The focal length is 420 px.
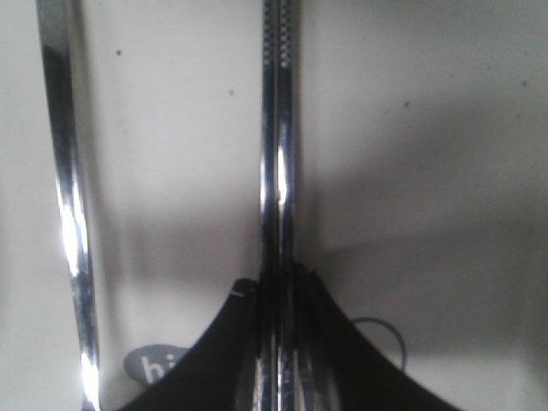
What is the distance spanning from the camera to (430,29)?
106 millimetres

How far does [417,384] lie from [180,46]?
0.312 feet

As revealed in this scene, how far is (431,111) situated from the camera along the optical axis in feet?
0.362

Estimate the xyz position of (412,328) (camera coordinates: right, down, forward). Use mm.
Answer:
(42, 40, 127)

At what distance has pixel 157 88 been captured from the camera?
115 mm

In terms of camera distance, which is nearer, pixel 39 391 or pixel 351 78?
pixel 351 78

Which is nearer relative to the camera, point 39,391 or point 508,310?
point 508,310

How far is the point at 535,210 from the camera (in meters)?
0.114

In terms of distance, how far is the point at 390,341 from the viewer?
12.8 centimetres

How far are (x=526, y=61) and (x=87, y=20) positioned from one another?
11.3cm

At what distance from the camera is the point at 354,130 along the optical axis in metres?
0.114

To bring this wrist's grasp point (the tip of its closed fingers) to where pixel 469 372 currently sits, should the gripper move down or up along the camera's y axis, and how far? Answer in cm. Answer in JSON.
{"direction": "down", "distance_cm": 2.1}

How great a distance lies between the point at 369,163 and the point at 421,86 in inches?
0.92

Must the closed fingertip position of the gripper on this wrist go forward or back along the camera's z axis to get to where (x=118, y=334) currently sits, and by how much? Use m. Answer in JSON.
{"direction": "forward", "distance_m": 0.020}

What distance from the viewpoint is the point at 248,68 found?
11.2 centimetres

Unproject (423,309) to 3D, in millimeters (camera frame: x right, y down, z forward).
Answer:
(45, 33, 125)

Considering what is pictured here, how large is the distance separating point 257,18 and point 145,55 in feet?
0.103

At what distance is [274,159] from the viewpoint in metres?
0.116

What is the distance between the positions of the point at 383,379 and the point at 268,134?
68 millimetres

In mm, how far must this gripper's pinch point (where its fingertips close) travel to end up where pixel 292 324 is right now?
10

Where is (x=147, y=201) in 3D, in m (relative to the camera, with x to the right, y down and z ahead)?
(-0.036, 0.002, 0.124)

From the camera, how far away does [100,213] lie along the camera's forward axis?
126mm

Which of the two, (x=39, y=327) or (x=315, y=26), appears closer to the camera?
(x=315, y=26)

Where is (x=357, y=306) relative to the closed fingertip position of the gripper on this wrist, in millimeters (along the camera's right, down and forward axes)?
(23, 1, 10)
